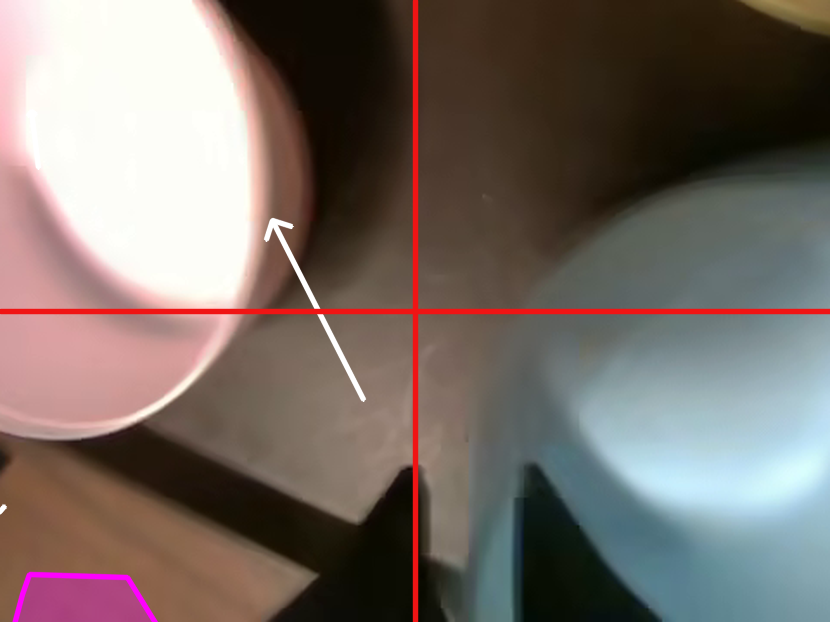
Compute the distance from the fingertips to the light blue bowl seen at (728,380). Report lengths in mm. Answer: 79 mm
